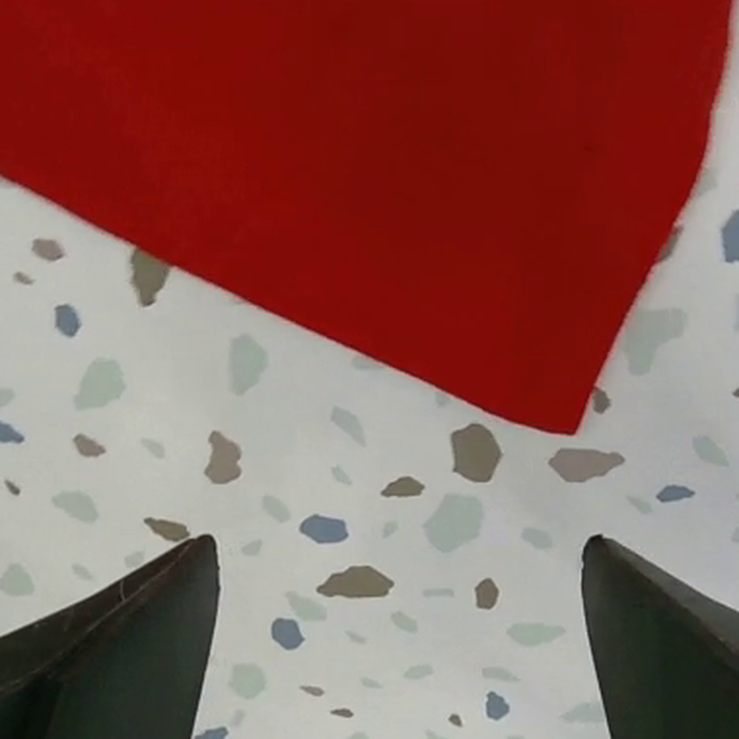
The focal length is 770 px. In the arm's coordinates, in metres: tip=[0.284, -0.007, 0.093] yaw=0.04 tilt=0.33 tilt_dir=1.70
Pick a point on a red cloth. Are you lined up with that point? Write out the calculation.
Red cloth: pixel (442, 175)
Going straight down, the gripper lands at: (409, 369)
Gap right in the picture ~ 0.008 m
Gap up in the picture ~ 0.055 m
Picture right, in the arm's axes = (cos(yaw), sin(yaw)) = (cos(0.04), sin(0.04)) = (0.999, 0.040)
Picture up, in the arm's axes = (-sin(yaw), cos(yaw)) = (-0.040, 0.999)
Move = gap right * picture right + gap up * picture up = 0.008 * (0.999, 0.040) + 0.055 * (-0.040, 0.999) = (0.006, 0.055) m
Target = tip + move = (0.284, -0.007) + (0.006, 0.055) = (0.290, 0.048) m
Distance to move = sqrt(0.006**2 + 0.055**2) = 0.055 m
Lined up (within 0.02 m)? 0.055 >= 0.02, so no
